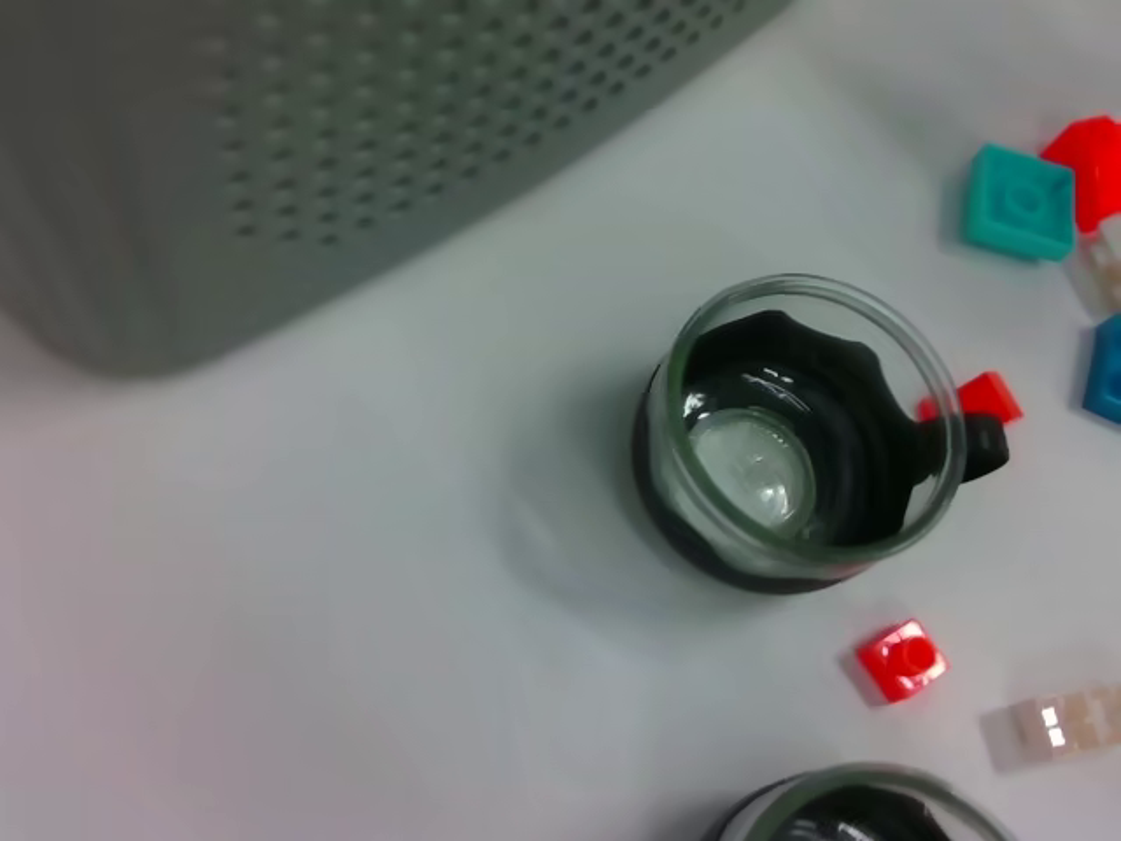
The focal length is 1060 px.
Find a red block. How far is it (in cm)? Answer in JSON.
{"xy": [901, 657], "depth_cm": 27.9}
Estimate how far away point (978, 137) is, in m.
0.370
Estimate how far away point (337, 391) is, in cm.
29.2
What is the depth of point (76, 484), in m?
0.270
